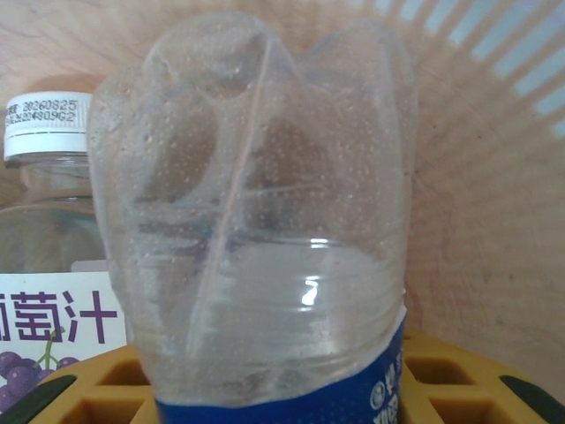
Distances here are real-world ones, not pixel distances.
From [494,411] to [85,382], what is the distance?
72 millimetres

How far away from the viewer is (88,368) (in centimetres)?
6.8

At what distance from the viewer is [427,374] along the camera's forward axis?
7.3 cm

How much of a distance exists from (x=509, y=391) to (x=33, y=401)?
8.1 centimetres

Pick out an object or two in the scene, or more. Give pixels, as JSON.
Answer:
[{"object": "grape-labelled bottle", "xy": [44, 265]}, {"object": "bin wall", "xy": [494, 177]}, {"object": "clear blue-labelled bottle", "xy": [265, 221]}]

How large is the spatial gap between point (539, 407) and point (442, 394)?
0.014 metres

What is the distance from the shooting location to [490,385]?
0.200 ft

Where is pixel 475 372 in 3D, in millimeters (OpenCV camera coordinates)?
(37, 31, 66)

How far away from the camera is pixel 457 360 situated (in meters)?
0.071

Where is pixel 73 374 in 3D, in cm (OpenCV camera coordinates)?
(-4.0, 3.1, 6.6)

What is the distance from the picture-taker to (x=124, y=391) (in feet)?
0.198

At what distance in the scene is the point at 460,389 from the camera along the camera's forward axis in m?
0.061

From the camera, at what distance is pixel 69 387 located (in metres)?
0.061

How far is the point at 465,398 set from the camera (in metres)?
0.059
